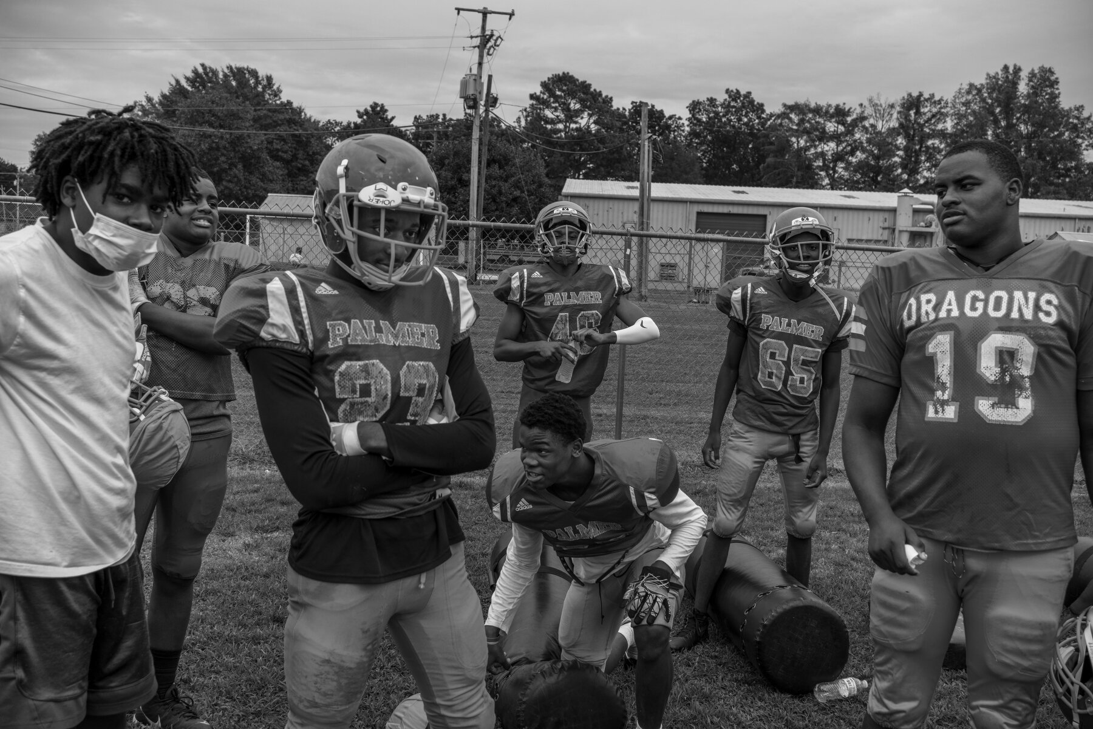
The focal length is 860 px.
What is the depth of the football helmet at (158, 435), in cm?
292.6
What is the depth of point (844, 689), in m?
3.891
